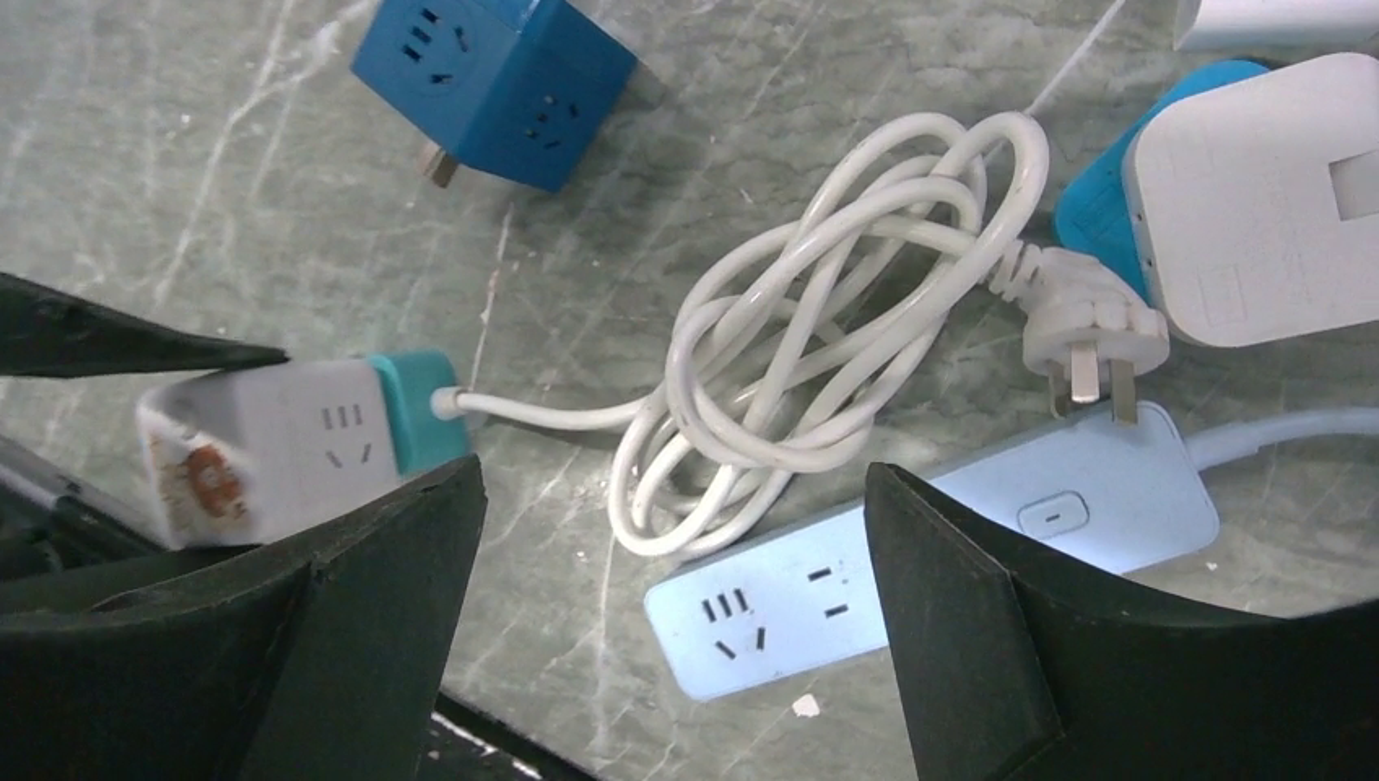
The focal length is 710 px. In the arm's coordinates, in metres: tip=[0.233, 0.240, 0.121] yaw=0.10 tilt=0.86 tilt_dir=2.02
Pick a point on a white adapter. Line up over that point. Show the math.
White adapter: at (1251, 161)
Spot straight below the gripper: (767, 433)
Offset right in the picture ≈ 0.120 m
Offset up in the picture ≈ 0.072 m
Picture right, in the arm's axes = (cos(yaw), sin(yaw)) = (cos(0.10), sin(0.10)) = (0.995, 0.100)
Picture up, in the arm's axes = (-sin(yaw), cos(yaw)) = (-0.100, 0.995)
Move = offset right * picture right + offset up * picture up = 0.120 * (0.995, 0.100) + 0.072 * (-0.100, 0.995) = (0.112, 0.084) m
New position = tip + move = (0.233, 0.240) + (0.112, 0.084) = (0.345, 0.324) m
Length of the move = sqrt(0.112^2 + 0.084^2) = 0.140 m
Already lined up (within 0.02 m)? 0.140 >= 0.02, so no
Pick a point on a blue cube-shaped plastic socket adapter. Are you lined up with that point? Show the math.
Blue cube-shaped plastic socket adapter: at (500, 72)
Spot straight below the gripper: (767, 433)
Offset right in the picture ≈ -0.079 m
Offset up in the picture ≈ 0.108 m
Picture right, in the arm's axes = (cos(yaw), sin(yaw)) = (cos(0.10), sin(0.10)) = (0.995, 0.100)
Picture up, in the arm's axes = (-sin(yaw), cos(yaw)) = (-0.100, 0.995)
Move = offset right * picture right + offset up * picture up = -0.079 * (0.995, 0.100) + 0.108 * (-0.100, 0.995) = (-0.089, 0.100) m
New position = tip + move = (0.233, 0.240) + (-0.089, 0.100) = (0.144, 0.340) m
Length of the move = sqrt((-0.089)^2 + 0.100^2) = 0.134 m
Lined up (within 0.02 m)? 0.134 >= 0.02, so no
